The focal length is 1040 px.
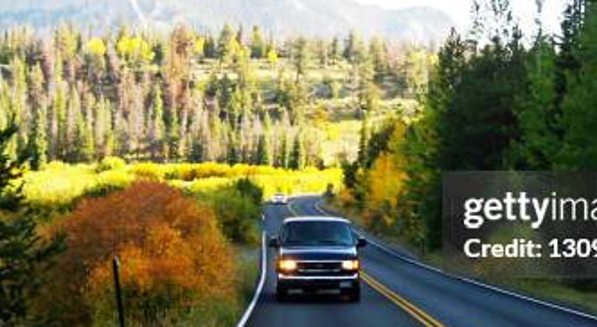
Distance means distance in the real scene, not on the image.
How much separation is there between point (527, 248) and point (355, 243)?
18.4m

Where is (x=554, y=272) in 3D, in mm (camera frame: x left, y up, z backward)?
(-10279, -4365, -41441)

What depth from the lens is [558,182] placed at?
137ft

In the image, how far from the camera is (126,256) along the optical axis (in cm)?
2660

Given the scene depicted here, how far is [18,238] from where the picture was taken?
103 feet

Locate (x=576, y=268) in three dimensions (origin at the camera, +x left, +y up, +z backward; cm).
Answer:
(-1105, -419, -4106)

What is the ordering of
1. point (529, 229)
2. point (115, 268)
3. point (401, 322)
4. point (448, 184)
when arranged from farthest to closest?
point (448, 184), point (529, 229), point (401, 322), point (115, 268)

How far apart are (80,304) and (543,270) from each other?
2057cm

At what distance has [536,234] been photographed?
45.8m

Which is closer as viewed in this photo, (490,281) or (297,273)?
(297,273)

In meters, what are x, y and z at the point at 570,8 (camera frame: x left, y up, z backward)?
(-19.13, 10.92, -71.88)

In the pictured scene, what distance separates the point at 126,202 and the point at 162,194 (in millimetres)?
1249

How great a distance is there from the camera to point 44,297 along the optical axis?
1192 inches

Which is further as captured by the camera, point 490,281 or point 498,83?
point 498,83

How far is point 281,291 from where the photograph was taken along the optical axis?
2775 cm

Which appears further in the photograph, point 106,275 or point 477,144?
point 477,144

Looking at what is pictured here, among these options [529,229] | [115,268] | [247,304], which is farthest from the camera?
[529,229]

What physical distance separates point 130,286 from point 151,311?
2.77 ft

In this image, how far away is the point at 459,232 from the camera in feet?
180

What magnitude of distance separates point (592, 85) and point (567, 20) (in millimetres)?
31303

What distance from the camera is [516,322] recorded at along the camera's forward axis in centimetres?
2279

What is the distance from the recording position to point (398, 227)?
7448 centimetres

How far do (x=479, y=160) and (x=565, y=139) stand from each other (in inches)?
679
